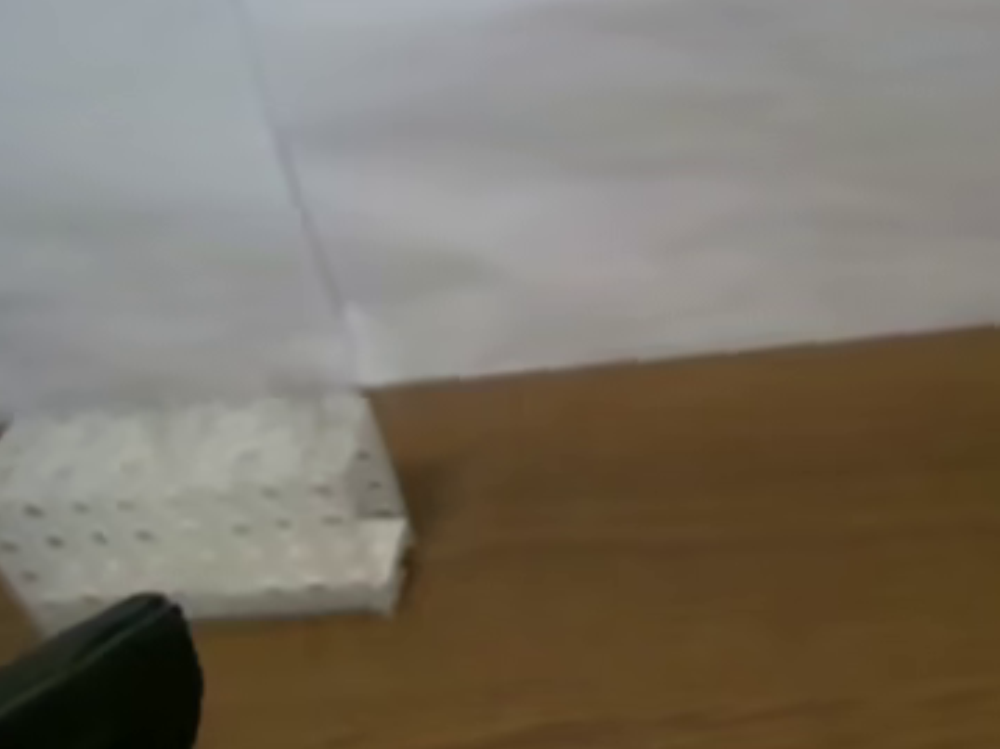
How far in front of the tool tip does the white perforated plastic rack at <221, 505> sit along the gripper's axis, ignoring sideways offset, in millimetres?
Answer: 253
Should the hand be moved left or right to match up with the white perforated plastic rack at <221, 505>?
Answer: left
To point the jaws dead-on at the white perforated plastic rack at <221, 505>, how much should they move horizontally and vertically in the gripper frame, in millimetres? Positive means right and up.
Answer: -189, -170
